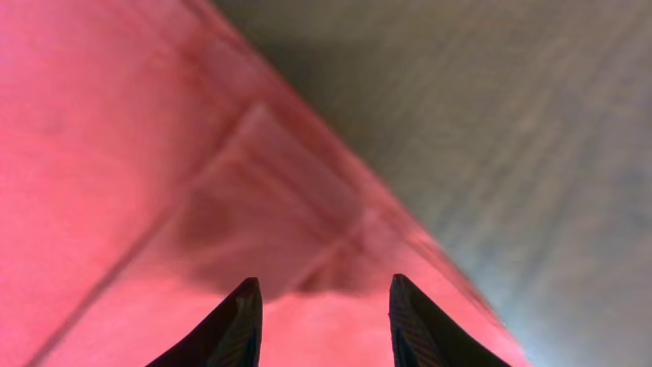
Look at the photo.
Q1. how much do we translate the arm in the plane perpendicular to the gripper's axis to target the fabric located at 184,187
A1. Lining the jaws up with the fabric located at 184,187 requires a translation of 2.0 inches to the left and 0.7 inches up.

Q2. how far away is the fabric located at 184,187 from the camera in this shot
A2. Measured from the camera, the fabric located at 184,187 is 4.8 inches away.

